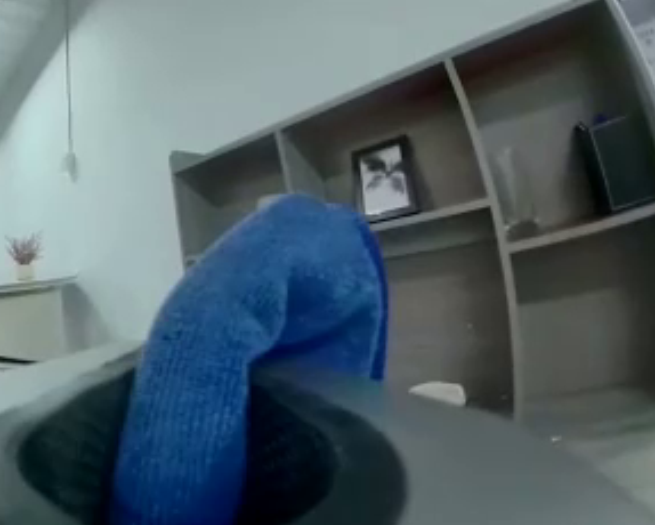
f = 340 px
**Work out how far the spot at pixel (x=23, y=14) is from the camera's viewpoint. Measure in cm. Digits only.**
129.3

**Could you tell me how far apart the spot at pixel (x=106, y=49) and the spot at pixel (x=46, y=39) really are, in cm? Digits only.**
99.3

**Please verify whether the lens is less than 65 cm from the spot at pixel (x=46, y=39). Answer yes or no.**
No.

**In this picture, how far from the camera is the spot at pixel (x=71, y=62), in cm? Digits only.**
126.1

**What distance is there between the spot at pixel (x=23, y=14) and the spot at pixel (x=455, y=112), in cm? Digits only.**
270.1

